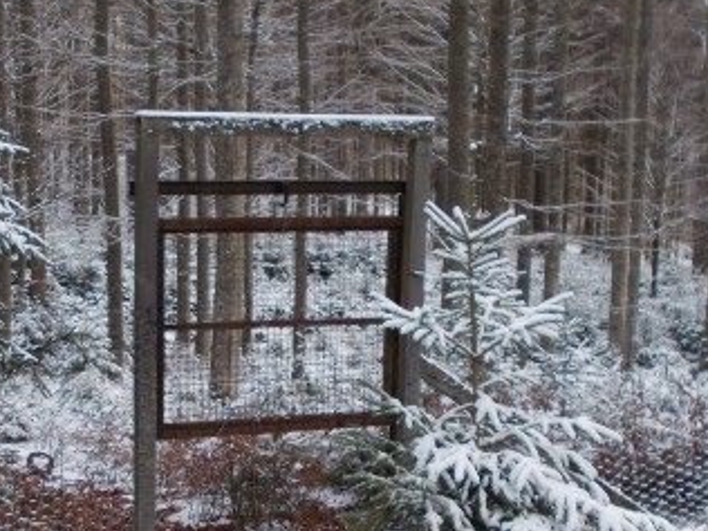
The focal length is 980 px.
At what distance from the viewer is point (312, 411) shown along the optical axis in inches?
255

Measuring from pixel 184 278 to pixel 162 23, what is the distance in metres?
5.43

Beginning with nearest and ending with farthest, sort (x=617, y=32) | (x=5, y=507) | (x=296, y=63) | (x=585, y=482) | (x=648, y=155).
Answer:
(x=585, y=482) → (x=5, y=507) → (x=296, y=63) → (x=648, y=155) → (x=617, y=32)

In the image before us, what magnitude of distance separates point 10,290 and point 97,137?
312cm

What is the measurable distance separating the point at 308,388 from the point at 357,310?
1.42 m

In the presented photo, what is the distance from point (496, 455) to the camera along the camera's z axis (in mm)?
3914

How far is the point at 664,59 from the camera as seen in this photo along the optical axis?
79.3 ft

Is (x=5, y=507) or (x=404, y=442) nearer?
(x=404, y=442)

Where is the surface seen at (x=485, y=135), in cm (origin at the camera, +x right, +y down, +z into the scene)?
(169, -168, 1352)

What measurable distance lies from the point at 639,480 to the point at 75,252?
14.7 meters

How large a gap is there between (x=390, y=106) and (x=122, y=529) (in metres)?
13.4

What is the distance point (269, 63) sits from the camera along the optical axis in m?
17.9

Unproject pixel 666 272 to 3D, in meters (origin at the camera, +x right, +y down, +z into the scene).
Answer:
(8.83, 0.29, 29.22)

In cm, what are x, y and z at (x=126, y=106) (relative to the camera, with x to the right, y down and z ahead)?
(-431, -296, 1858)

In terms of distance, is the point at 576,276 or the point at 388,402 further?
the point at 576,276

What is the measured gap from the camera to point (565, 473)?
4034 mm

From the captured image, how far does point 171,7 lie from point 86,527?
1175 cm

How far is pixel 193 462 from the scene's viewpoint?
820cm

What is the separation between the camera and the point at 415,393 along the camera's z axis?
6.43m

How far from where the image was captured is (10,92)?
15422 millimetres

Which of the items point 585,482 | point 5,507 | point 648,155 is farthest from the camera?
point 648,155

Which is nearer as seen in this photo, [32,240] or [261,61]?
[32,240]

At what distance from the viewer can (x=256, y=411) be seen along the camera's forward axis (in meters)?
6.37
